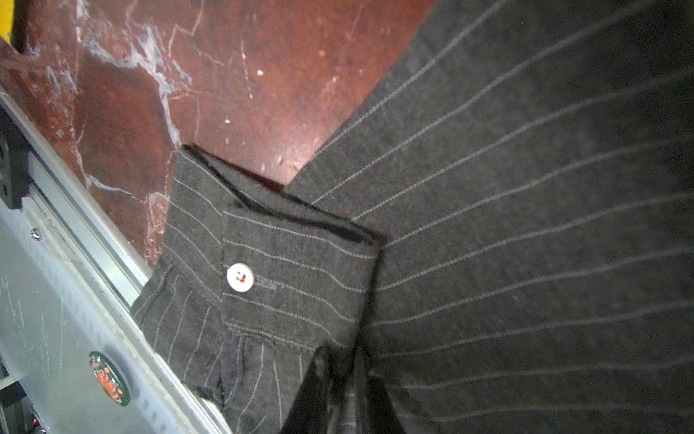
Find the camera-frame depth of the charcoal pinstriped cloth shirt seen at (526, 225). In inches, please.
about 2.4 inches
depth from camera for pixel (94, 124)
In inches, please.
about 5.5 inches
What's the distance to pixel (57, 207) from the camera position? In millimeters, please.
about 188 millimeters
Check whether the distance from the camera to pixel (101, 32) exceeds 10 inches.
no
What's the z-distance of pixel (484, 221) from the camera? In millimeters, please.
about 66 millimeters
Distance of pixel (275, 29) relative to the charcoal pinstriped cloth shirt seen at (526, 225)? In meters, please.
about 0.094 meters
